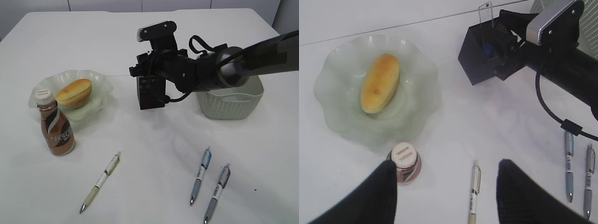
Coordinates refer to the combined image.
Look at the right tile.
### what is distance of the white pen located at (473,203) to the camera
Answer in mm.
about 489 millimetres

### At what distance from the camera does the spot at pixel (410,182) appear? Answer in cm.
about 46.2 centimetres

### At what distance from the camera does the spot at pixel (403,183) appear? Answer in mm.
about 470 millimetres

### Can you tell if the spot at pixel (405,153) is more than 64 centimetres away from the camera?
no

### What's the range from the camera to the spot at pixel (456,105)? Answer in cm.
about 55.2 centimetres

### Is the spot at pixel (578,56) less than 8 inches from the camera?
no

